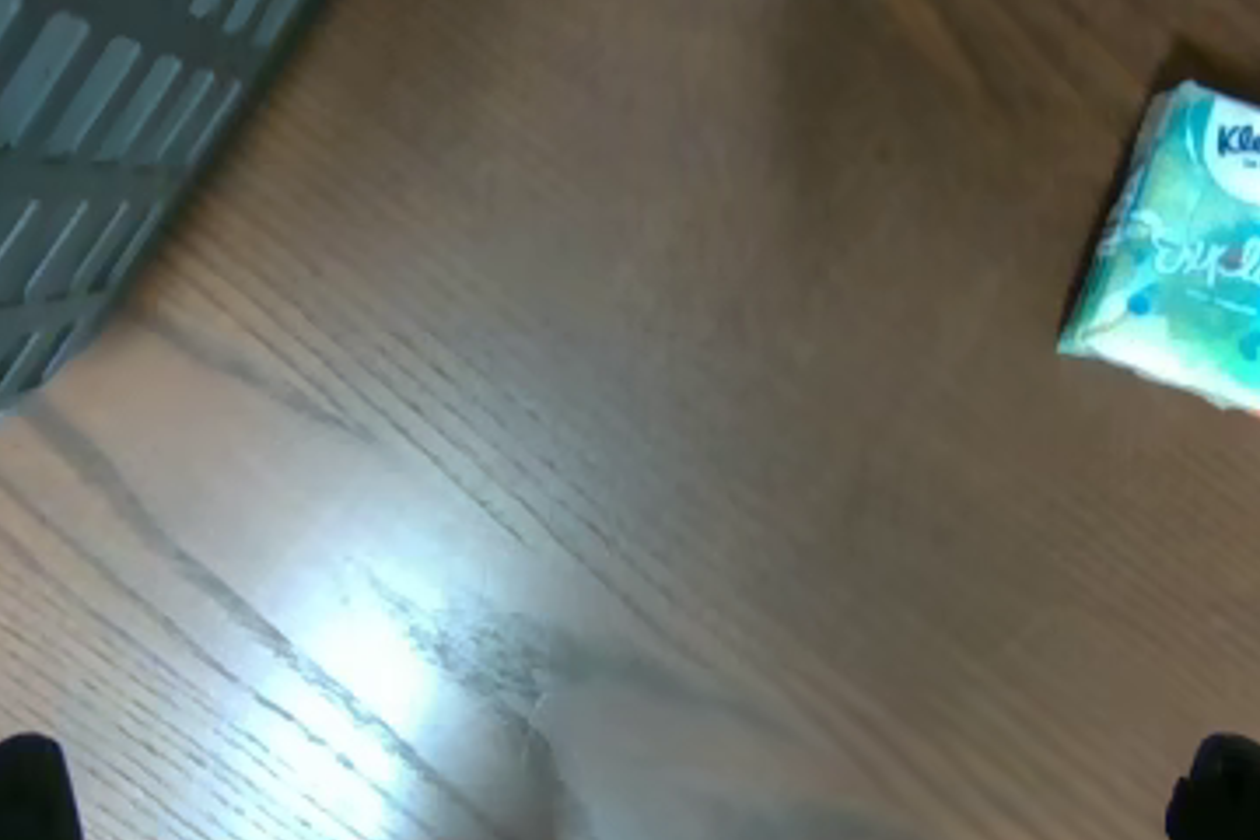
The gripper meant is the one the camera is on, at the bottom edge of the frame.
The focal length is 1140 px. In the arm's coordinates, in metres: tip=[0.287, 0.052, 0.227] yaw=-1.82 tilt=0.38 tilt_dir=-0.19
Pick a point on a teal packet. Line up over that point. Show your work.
Teal packet: pixel (1230, 215)
Going straight down, the gripper lands at: (633, 460)
Offset right in the image ≈ 0.151 m
Offset up in the image ≈ 0.068 m
Image right, in the arm's axes = (cos(yaw), sin(yaw)) = (cos(-1.82), sin(-1.82)) = (-0.247, -0.969)
Image up, in the arm's axes = (-sin(yaw), cos(yaw)) = (0.969, -0.247)
Move = offset right · image right + offset up · image up = 0.151 · (-0.247, -0.969) + 0.068 · (0.969, -0.247) = (0.029, -0.163) m
Target = tip + move = (0.287, 0.052) + (0.029, -0.163) = (0.316, -0.111) m
Length of the move = √(0.029² + (-0.163)²) = 0.166 m
Lined up before the move (within 0.02 m)? 0.166 ≥ 0.02, so no
